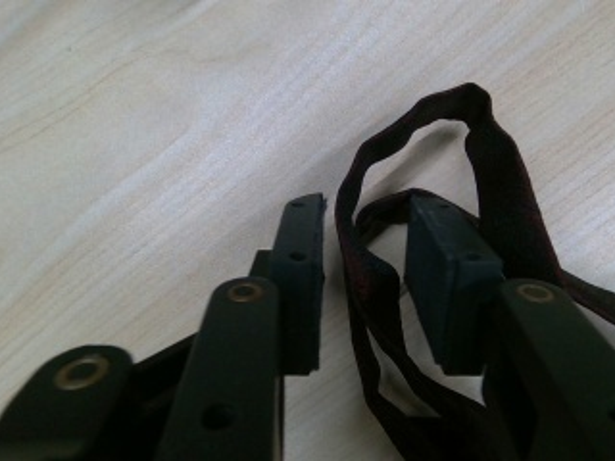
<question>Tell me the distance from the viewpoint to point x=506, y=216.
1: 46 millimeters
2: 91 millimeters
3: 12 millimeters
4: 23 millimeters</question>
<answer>2</answer>
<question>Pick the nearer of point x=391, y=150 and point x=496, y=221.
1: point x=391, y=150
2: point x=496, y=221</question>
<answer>2</answer>
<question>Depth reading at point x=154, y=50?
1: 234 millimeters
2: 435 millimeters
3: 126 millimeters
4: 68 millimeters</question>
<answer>3</answer>
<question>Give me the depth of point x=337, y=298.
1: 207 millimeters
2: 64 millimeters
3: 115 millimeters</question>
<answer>3</answer>
